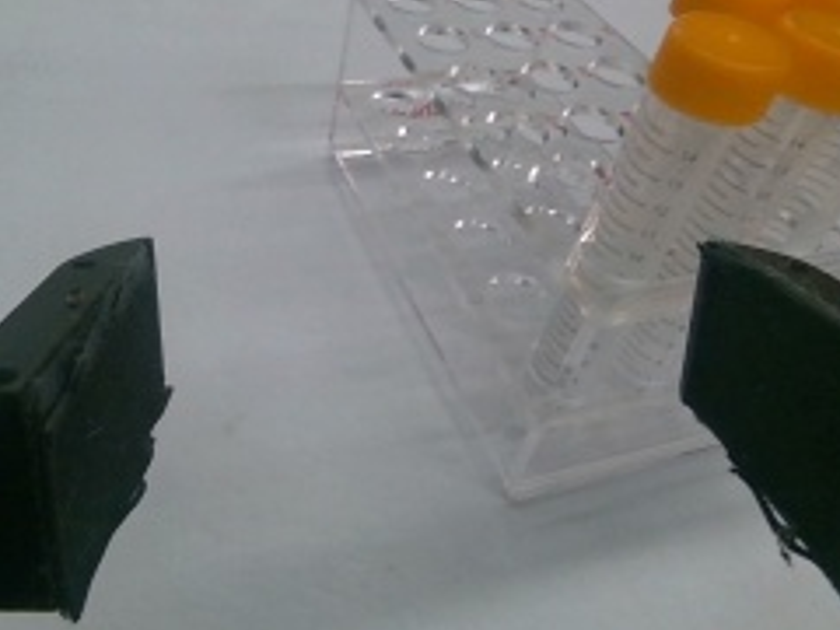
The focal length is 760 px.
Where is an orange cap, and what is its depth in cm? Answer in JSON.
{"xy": [719, 64], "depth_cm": 12.3}
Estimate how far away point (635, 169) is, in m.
0.15
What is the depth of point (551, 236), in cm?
16.6
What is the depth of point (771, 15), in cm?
14.8
